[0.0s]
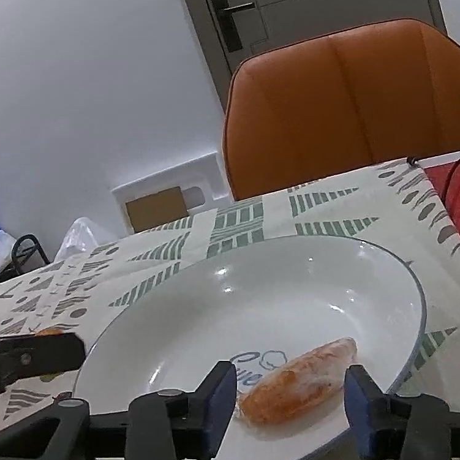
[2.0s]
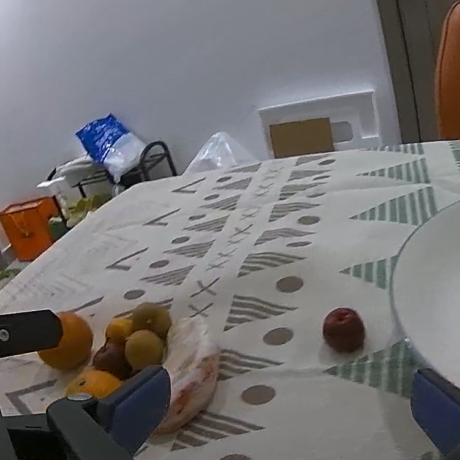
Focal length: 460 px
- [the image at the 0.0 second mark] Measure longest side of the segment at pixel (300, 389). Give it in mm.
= 68
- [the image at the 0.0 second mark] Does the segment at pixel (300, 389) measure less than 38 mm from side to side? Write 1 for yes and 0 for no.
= 1
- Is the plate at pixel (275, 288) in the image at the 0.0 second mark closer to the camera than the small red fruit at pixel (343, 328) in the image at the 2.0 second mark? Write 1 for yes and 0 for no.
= 0
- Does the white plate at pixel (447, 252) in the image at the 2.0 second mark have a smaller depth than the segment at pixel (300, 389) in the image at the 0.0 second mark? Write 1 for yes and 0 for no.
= 0
